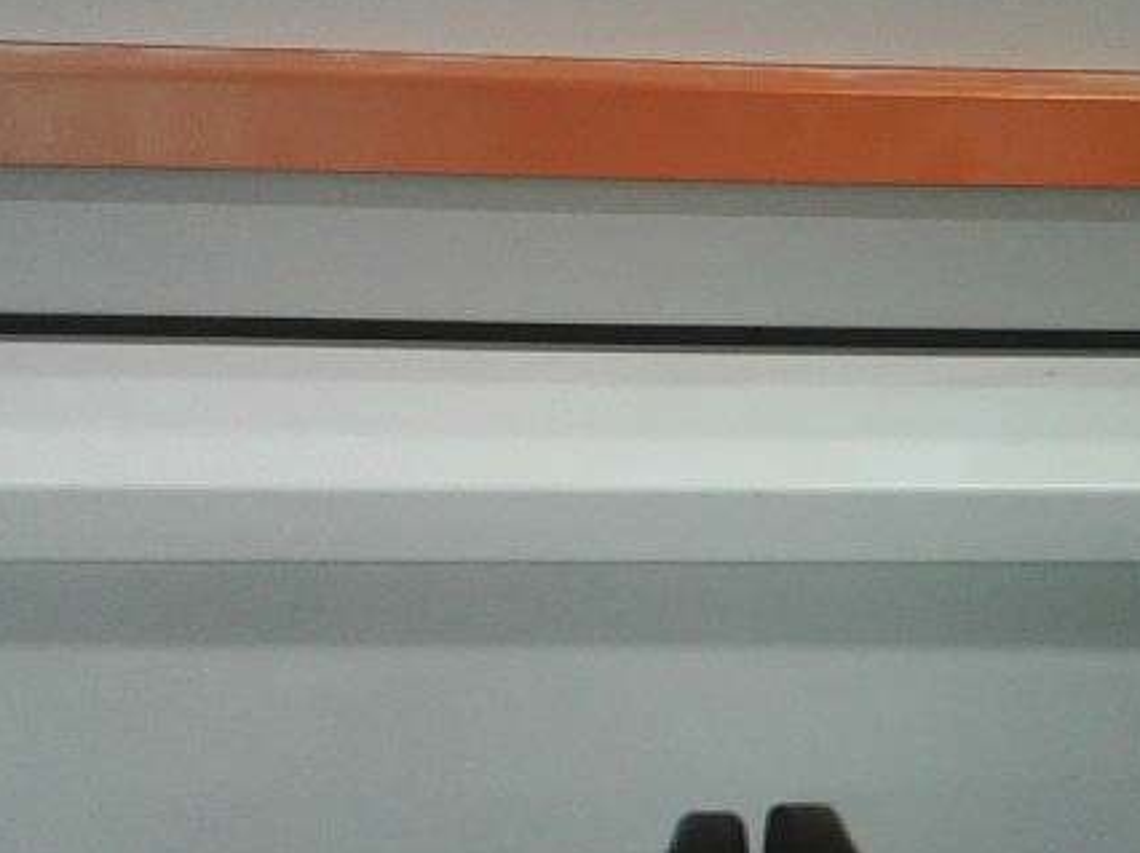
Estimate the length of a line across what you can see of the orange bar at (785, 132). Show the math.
True size ≈ 2.5 cm
Edges: (785, 180), (787, 68)
Size in pixels = √((787 − 785)² + (180 − 68)²) = 112 px
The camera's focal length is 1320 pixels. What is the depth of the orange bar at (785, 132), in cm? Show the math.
Distance from the camera = focal length × true size ÷ size in pixels = 1320 × 2.5 ÷ 112 = 29.5 cm
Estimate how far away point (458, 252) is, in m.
0.319
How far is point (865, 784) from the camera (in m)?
0.352
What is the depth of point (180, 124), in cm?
28.2
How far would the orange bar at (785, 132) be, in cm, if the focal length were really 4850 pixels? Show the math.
Distance from the camera = focal length × true size ÷ size in pixels = 4850 × 2.5 ÷ 112 = 108.3 cm
